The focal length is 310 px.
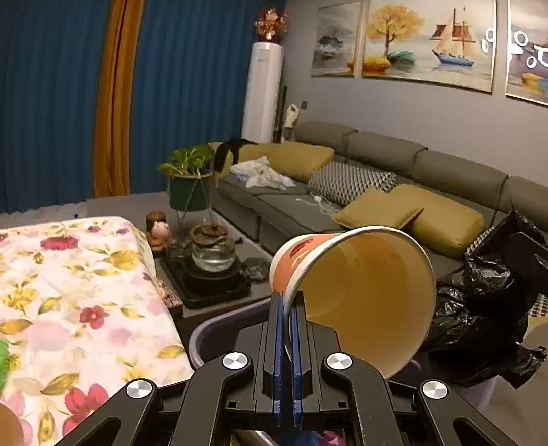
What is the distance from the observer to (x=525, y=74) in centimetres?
128.5

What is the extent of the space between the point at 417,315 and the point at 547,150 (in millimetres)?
2011

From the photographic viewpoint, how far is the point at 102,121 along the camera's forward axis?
2.505m

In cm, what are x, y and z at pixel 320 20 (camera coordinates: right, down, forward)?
(45.9, -210.9, 268.3)

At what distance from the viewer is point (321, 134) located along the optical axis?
2.657 meters

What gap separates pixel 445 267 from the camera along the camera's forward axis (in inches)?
52.95

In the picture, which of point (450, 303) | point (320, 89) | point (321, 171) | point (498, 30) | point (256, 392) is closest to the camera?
point (256, 392)

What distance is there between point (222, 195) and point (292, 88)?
1.551 m

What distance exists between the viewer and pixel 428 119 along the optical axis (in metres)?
1.969

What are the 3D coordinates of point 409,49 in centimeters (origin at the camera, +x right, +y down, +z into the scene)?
(104.1, -136.2, 196.6)

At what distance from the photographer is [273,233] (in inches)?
78.15

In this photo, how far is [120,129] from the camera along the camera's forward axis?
2.630 m

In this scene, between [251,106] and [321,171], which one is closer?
[321,171]

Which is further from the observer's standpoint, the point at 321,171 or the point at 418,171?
the point at 321,171

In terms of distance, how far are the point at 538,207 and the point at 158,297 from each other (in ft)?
6.083

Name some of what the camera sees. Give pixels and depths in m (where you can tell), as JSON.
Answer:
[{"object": "floral table", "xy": [53, 289], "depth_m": 0.337}, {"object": "orange-patterned paper cup", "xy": [356, 289], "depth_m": 0.157}, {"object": "purple bin", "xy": [220, 329], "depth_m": 0.259}, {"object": "potted plant", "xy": [190, 172], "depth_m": 1.289}, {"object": "glass kettle", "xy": [212, 253]}]

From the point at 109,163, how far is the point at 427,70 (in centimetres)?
291.5

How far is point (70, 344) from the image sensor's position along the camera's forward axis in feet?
0.849
